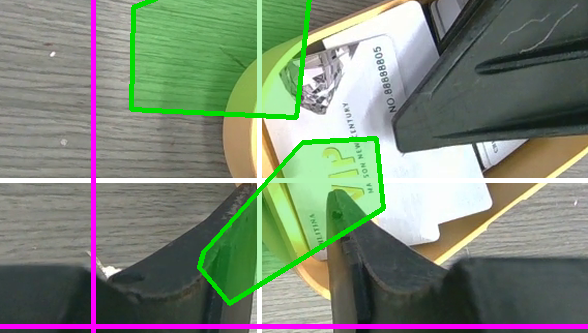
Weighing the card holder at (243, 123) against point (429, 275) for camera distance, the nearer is point (429, 275).
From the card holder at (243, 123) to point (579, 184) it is 0.240 m.
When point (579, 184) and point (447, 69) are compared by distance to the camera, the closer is point (447, 69).
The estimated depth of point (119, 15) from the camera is 0.157 m.
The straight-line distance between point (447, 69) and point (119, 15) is 0.114 m.
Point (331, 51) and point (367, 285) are 0.113 m apart.
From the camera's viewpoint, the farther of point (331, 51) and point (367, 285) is point (331, 51).
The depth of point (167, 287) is 0.070 m.
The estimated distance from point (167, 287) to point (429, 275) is 0.043 m.
